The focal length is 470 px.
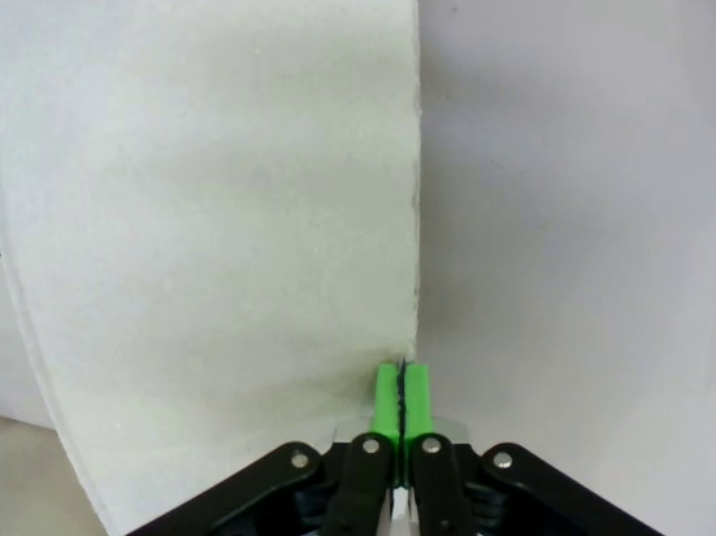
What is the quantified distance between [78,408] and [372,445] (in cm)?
13.9

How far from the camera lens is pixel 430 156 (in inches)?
7.59

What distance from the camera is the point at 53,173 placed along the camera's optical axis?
0.456ft

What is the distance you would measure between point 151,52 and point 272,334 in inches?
4.27

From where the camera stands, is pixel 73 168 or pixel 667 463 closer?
pixel 73 168

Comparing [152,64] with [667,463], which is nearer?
[152,64]

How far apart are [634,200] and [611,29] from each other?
82 mm

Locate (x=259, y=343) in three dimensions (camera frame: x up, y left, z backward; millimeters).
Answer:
(-28, 37, -169)

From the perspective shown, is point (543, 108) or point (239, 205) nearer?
point (239, 205)

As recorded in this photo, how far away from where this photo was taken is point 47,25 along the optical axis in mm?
123

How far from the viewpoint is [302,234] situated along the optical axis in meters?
0.158

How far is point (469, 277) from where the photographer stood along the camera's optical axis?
209mm

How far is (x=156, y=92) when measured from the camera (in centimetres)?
13.6

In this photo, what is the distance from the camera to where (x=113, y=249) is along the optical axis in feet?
0.493

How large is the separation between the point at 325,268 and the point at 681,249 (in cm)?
18.3

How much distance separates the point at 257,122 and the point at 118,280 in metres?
0.076

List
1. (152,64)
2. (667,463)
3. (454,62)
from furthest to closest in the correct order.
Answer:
(667,463)
(454,62)
(152,64)

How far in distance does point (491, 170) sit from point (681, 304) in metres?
0.134

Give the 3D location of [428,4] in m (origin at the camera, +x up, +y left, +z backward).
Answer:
(0.111, -0.029, -0.172)

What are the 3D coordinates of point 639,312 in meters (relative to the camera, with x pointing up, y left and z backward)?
(-0.024, -0.147, -0.211)

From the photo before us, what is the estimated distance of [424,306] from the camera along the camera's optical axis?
0.215 m

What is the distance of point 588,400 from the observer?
9.03 inches

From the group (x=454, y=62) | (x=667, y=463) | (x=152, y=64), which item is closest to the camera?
(x=152, y=64)
